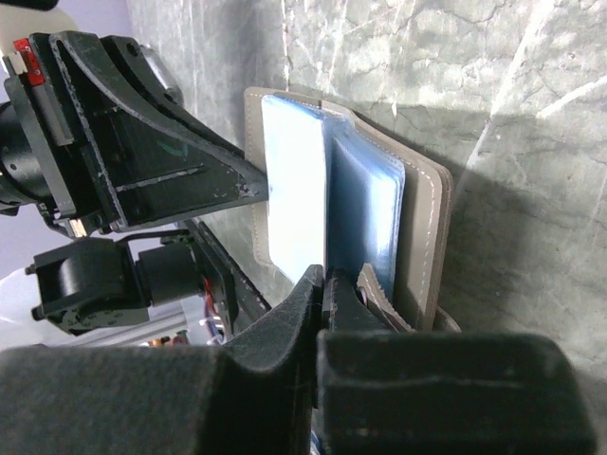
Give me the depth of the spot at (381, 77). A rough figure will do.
14 centimeters

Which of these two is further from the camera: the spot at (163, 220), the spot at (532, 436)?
the spot at (163, 220)

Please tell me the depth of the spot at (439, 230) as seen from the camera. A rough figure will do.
11 centimeters

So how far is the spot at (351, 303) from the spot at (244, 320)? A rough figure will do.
30 centimeters

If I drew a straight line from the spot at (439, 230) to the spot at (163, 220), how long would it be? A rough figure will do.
16 centimeters

